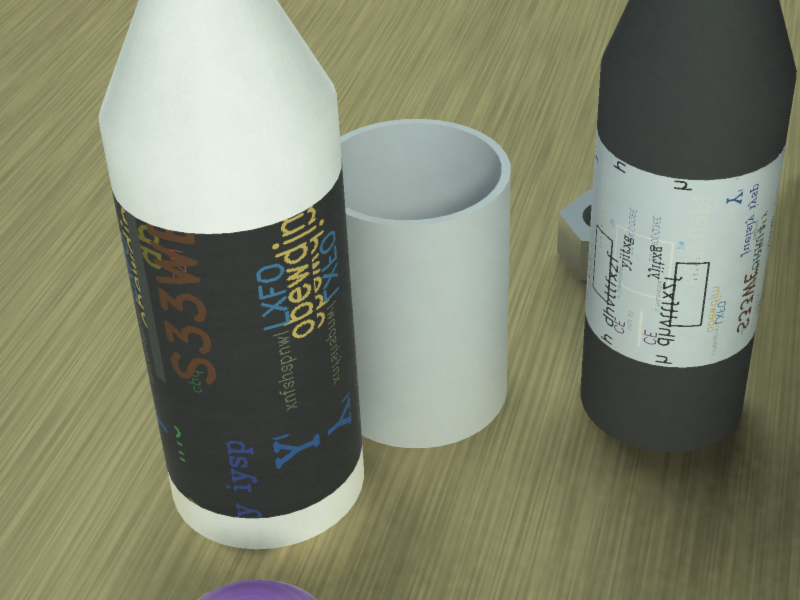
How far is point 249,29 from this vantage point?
1.168 feet

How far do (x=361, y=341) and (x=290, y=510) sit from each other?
6.3 cm

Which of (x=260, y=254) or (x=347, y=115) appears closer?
(x=260, y=254)

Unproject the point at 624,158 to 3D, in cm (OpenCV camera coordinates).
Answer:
(7.0, -4.4, 41.9)

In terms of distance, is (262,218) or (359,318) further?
(359,318)

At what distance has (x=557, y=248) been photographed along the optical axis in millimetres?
578

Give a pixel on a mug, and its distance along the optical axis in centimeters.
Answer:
[427,278], 44.0 centimeters

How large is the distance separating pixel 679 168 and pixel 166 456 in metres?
0.192

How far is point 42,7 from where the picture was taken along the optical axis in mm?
791

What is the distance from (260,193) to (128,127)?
4.0 cm

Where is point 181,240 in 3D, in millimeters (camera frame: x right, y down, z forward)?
(-61, -17, 375)

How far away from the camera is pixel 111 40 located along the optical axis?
29.69 inches

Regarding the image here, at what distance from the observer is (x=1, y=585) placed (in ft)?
1.451

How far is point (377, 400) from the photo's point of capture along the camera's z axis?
47.7 cm

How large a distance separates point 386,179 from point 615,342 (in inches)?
4.02

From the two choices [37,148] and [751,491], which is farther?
[37,148]

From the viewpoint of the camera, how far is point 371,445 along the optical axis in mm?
489

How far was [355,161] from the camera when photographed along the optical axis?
478 millimetres
